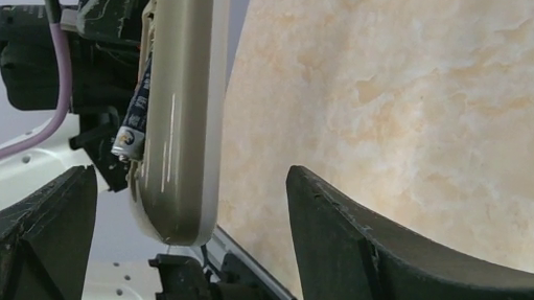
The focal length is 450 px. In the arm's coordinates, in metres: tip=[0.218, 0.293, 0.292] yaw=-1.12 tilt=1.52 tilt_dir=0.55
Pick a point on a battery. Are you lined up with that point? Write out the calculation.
Battery: at (129, 125)
Where the gripper would land, going straight down: (188, 175)
Offset right in the picture ≈ 0.002 m
Offset up in the picture ≈ 0.013 m
Picture right, in the arm's axes = (cos(yaw), sin(yaw)) = (cos(-1.12), sin(-1.12)) = (0.436, -0.900)
Picture up, in the arm's axes = (-sin(yaw), cos(yaw)) = (0.900, 0.436)
Move = offset right × picture right + offset up × picture up = 0.002 × (0.436, -0.900) + 0.013 × (0.900, 0.436) = (0.013, 0.004) m
Target = tip + move = (0.218, 0.293) + (0.013, 0.004) = (0.231, 0.297) m
Length of the move = √(0.013² + 0.004²) = 0.014 m
Lined up (within 0.02 m)? 0.014 < 0.02, so yes
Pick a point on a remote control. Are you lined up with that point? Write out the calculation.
Remote control: at (194, 16)
Where the gripper would land, going straight down: (188, 175)
Offset right in the picture ≈ 0.039 m
Offset up in the picture ≈ 0.030 m
Picture right, in the arm's axes = (cos(yaw), sin(yaw)) = (cos(-1.12), sin(-1.12)) = (0.436, -0.900)
Picture up, in the arm's axes = (-sin(yaw), cos(yaw)) = (0.900, 0.436)
Move = offset right × picture right + offset up × picture up = 0.039 × (0.436, -0.900) + 0.030 × (0.900, 0.436) = (0.044, -0.022) m
Target = tip + move = (0.218, 0.293) + (0.044, -0.022) = (0.262, 0.271) m
Length of the move = √(0.044² + (-0.022)²) = 0.049 m
Lined up (within 0.02 m)? 0.049 ≥ 0.02, so no
